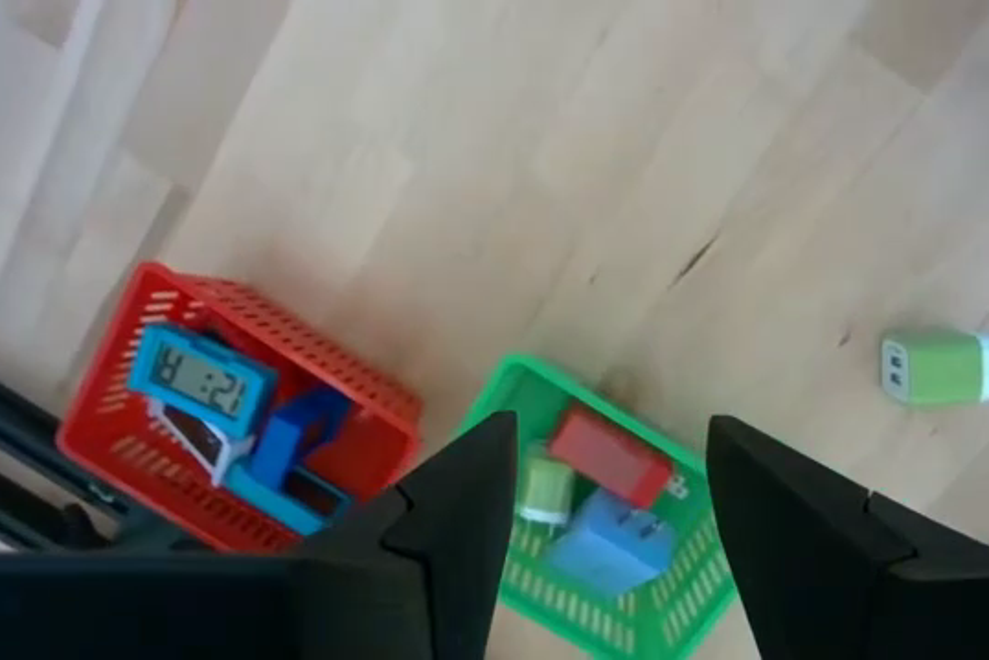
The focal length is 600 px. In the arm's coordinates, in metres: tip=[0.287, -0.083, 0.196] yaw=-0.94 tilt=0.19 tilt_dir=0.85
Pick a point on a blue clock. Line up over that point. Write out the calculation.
Blue clock: at (201, 381)
Spot straight below the gripper: (592, 306)
Offset right in the picture ≈ -0.187 m
Offset up in the picture ≈ -0.031 m
Picture right, in the arm's axes = (cos(yaw), sin(yaw)) = (cos(-0.94), sin(-0.94)) = (0.590, -0.808)
Picture up, in the arm's axes = (-sin(yaw), cos(yaw)) = (0.808, 0.590)
Move = offset right * picture right + offset up * picture up = -0.187 * (0.590, -0.808) + (-0.031) * (0.808, 0.590) = (-0.135, 0.133) m
New position = tip + move = (0.287, -0.083) + (-0.135, 0.133) = (0.152, 0.050) m
Distance to move = sqrt((-0.135)^2 + 0.133^2) = 0.190 m
Lined up before moving (within 0.02 m)? 0.190 >= 0.02, so no
